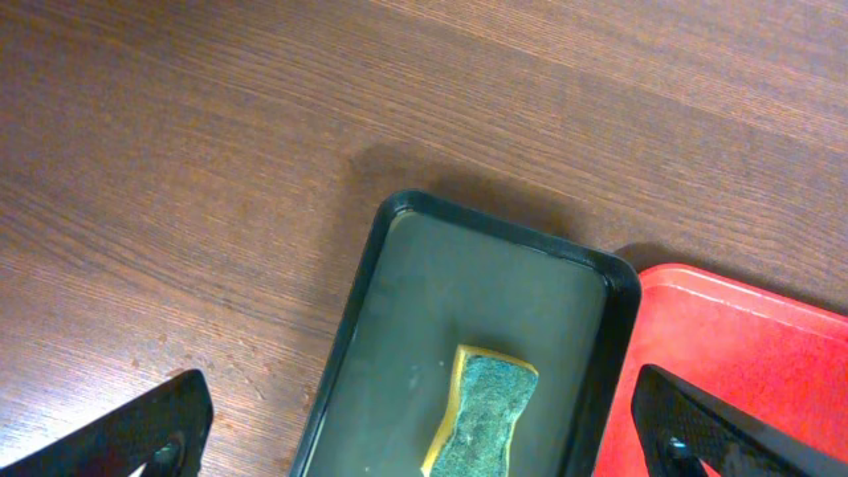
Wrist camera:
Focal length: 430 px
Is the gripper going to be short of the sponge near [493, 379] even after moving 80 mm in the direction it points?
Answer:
Yes.
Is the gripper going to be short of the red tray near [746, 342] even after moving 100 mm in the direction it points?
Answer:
Yes.
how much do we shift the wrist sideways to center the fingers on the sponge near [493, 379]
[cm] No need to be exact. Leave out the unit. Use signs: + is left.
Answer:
-5
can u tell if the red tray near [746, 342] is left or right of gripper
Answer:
right
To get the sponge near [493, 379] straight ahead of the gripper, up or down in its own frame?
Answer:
down
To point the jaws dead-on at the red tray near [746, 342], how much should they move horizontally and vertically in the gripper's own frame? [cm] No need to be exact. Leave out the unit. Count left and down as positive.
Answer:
(-25, 15)
